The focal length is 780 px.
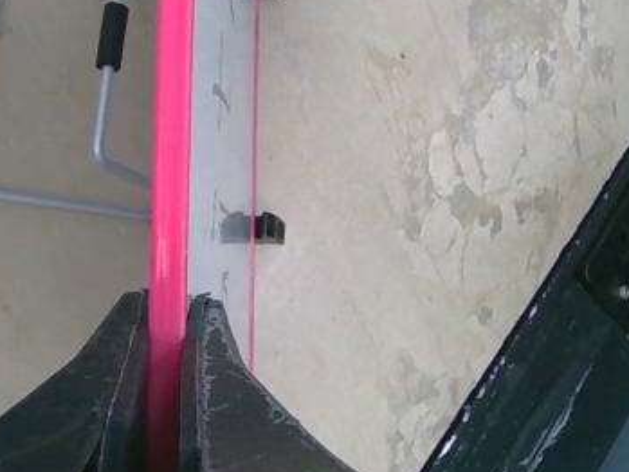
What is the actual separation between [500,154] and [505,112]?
31 mm

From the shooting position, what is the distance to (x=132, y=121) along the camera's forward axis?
41.0 centimetres

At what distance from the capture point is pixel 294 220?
18.20 inches

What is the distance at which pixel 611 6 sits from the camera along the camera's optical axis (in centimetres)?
62.7

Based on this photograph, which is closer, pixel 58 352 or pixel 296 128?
pixel 58 352

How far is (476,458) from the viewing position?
0.520 m

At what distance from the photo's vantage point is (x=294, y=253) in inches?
18.15

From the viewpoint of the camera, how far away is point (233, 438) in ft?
0.270

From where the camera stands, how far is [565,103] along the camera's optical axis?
591mm

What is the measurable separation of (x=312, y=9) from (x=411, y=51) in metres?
0.078

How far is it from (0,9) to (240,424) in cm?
35.3

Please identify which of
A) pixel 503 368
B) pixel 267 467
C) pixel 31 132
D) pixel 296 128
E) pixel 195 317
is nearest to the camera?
pixel 267 467

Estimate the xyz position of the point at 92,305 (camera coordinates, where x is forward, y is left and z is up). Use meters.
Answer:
(0.393, 0.116, -0.036)

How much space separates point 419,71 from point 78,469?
476mm

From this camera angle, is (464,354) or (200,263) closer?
(200,263)

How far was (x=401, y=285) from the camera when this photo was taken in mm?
501

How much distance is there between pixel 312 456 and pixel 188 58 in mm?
73

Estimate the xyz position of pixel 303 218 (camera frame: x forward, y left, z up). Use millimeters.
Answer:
(465, 8, 11)

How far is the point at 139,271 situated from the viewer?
0.409 metres

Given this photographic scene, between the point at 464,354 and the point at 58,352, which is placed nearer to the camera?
the point at 58,352

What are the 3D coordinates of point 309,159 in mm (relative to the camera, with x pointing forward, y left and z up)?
(470, 5, 47)

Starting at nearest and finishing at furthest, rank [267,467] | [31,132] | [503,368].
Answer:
1. [267,467]
2. [31,132]
3. [503,368]

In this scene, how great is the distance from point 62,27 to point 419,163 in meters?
0.243
